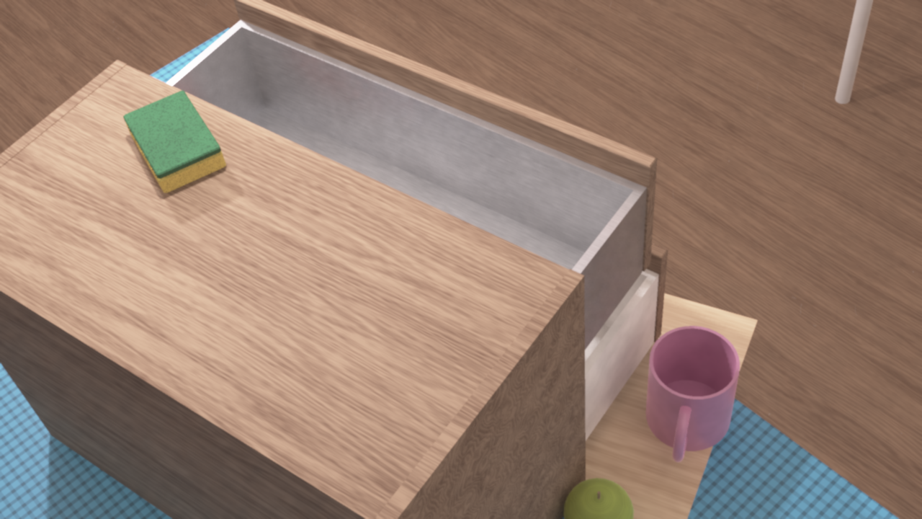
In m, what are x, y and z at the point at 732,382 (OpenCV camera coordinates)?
(0.248, 0.112, 1.041)

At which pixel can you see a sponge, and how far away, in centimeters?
(174, 141), 94.4 centimeters

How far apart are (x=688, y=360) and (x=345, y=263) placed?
1.354 ft

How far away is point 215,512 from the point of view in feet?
3.208

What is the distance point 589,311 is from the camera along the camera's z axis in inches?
37.69

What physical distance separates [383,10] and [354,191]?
1721 millimetres

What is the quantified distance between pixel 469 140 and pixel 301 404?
13.59 inches

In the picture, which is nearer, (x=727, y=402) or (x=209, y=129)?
(x=209, y=129)

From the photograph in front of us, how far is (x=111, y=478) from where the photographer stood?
3.744 feet

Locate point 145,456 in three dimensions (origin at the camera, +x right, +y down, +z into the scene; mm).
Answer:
(-274, 171, 988)

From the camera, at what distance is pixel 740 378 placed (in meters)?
1.866

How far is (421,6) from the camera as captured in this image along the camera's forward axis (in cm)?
256.4

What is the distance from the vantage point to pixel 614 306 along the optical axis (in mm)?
1011

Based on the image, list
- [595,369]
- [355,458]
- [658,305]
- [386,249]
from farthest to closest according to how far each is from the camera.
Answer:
[658,305] > [595,369] > [386,249] > [355,458]

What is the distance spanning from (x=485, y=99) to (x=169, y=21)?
1.794 metres

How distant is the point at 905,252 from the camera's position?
2000 mm

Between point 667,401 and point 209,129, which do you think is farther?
point 667,401

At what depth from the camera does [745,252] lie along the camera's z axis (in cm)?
203.2
